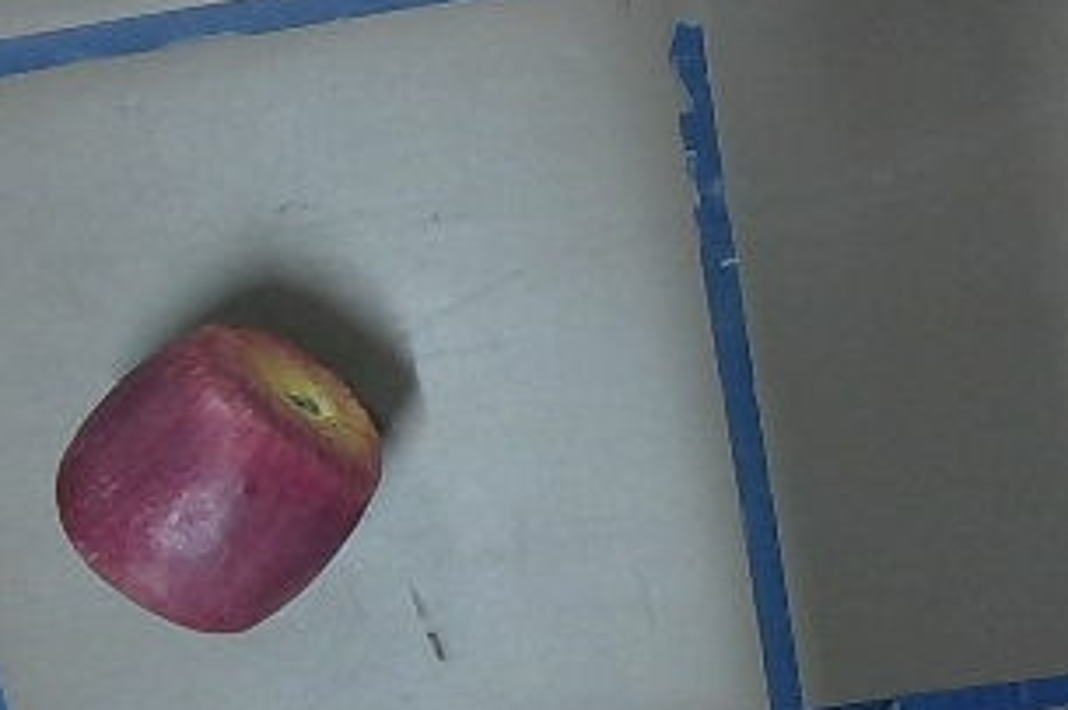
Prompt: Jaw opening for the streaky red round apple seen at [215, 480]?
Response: 7.4 centimeters

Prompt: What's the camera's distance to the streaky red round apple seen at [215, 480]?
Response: 42.9 centimeters

